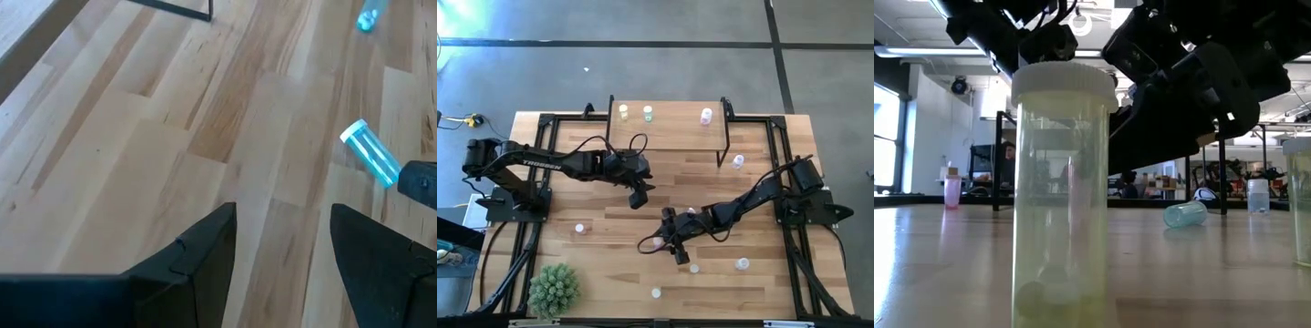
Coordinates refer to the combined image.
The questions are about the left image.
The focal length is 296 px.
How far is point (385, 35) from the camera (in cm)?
35.9
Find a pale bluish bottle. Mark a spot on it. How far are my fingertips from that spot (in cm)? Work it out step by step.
Where the fingertips would meet: at (289, 218), depth ~ 11.0 cm
Pale bluish bottle: at (369, 156), depth ~ 26.6 cm
Ahead = object depth - fingertip depth = 26.6 - 11.0 = 15.6 cm
Right of the fingertips ~ 8.6 cm
Down from the fingertips ~ -2.8 cm
Distance = sqrt(ahead**2 + right**2 + down**2) = sqrt(15.6**2 + 8.6**2 + (-2.8)**2) = 18.0 cm
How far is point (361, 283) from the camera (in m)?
0.08
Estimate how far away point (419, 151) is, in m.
0.29
